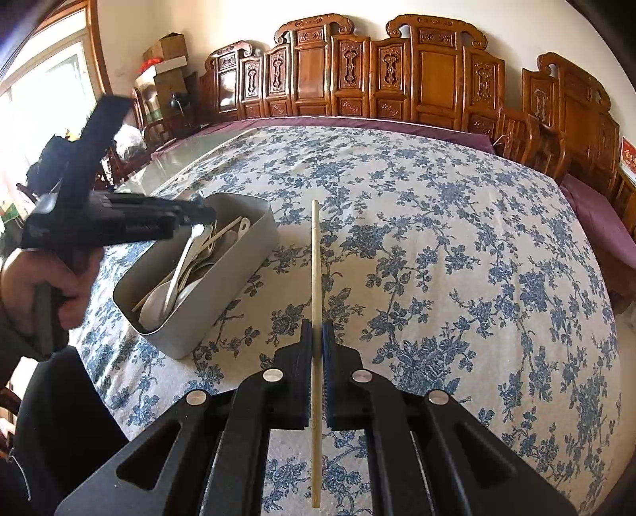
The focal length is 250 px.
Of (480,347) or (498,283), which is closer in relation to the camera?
(480,347)

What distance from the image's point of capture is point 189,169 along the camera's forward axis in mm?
574

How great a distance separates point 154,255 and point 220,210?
11.6 centimetres

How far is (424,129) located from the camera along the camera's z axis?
92.0cm

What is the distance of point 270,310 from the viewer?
24.3 centimetres

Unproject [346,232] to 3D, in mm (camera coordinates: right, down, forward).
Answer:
(37, -45, 308)

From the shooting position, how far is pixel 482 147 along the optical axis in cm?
75.7

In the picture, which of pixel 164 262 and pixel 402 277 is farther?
pixel 164 262

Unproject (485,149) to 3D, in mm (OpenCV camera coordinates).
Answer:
(694, -487, 743)

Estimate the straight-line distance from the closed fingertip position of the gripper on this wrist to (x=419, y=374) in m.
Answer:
0.113

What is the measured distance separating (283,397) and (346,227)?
0.265 meters

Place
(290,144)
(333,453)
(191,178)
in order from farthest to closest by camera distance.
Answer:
1. (290,144)
2. (191,178)
3. (333,453)

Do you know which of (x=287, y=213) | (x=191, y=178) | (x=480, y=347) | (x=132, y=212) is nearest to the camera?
(x=132, y=212)

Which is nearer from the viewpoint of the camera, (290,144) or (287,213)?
(287,213)

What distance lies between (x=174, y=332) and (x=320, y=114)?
1.410 meters

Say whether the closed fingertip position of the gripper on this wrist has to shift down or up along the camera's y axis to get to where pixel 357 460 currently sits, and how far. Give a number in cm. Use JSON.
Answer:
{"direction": "down", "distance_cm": 10.8}

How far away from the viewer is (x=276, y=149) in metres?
0.558

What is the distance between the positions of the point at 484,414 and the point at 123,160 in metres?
2.163

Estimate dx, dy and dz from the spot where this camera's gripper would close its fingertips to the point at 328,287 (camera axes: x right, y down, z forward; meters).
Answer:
(0.011, -0.017, 0.125)

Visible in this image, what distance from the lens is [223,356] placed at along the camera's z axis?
212mm

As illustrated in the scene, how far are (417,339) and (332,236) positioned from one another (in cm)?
16.5

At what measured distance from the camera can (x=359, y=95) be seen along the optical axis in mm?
1060

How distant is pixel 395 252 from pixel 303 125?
3.583 feet

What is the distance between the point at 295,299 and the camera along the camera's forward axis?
24.9 cm

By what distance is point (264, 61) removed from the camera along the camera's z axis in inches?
45.21

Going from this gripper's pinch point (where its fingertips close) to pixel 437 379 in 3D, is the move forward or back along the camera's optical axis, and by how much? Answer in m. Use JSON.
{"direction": "forward", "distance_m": 0.044}

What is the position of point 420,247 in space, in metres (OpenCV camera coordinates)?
(0.125, -0.024, 0.277)
